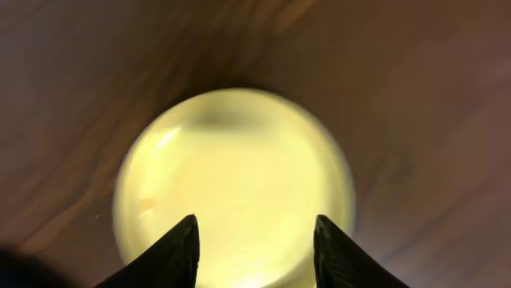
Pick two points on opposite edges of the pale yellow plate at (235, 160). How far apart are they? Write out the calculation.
Real size ≈ 20.6 cm
Edge pixels: (116, 188), (351, 188)
Apparent size = 351 − 116 = 235 px
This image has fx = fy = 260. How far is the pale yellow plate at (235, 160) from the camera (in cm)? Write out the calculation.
Distance from the camera = focal length × real size ÷ apparent size = 260 × 20.6 ÷ 235 = 22.8 cm
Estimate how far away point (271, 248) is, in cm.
22.9
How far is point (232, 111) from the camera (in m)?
0.235
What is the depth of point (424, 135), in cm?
23.7
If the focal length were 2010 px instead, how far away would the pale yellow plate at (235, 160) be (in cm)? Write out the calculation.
Distance from the camera = focal length × real size ÷ apparent size = 2010 × 20.6 ÷ 235 = 176.2 cm
